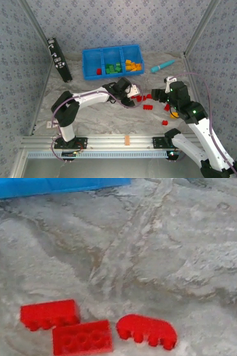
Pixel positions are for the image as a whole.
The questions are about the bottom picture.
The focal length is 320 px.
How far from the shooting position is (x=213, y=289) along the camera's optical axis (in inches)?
14.85

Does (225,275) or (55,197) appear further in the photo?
(55,197)

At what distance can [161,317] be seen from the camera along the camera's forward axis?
0.368 meters

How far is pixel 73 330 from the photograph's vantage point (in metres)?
0.351

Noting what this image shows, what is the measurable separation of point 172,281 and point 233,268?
72 mm

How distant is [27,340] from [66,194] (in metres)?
0.217

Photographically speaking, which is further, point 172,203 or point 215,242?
point 172,203

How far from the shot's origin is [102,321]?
13.71 inches

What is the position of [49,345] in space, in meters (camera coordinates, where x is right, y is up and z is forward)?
(-0.081, -0.091, 0.365)

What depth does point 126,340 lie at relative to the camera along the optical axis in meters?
0.359

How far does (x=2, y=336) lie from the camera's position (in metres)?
0.374

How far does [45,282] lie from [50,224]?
9.1cm

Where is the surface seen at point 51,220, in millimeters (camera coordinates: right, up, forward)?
(-94, 65, 445)

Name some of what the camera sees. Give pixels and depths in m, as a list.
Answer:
- bin [69, 179]: 0.414 m

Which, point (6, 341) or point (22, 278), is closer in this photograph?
point (6, 341)

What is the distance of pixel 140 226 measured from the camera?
1.396 feet

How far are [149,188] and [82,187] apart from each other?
0.311ft

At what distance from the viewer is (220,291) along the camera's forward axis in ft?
1.232
